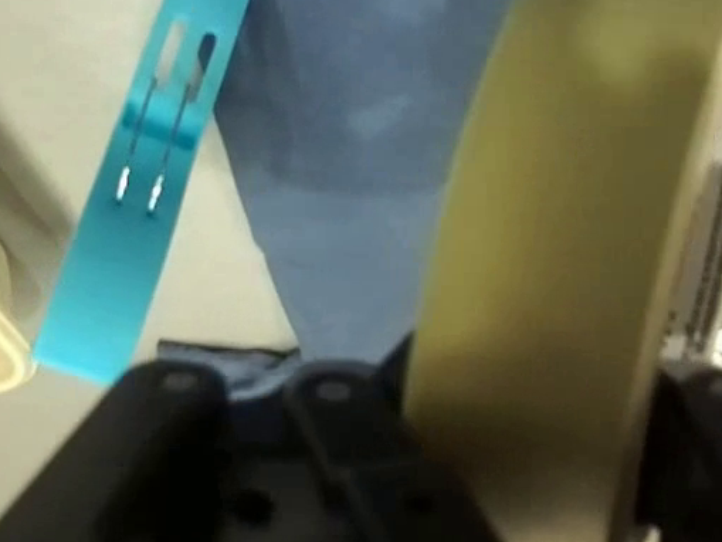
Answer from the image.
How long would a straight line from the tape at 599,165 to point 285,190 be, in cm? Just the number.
24.4
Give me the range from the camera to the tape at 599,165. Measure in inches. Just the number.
4.7
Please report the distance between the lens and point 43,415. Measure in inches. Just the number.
20.0
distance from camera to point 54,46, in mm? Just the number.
322
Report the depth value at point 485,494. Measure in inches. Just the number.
5.0
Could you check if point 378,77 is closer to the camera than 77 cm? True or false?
True.
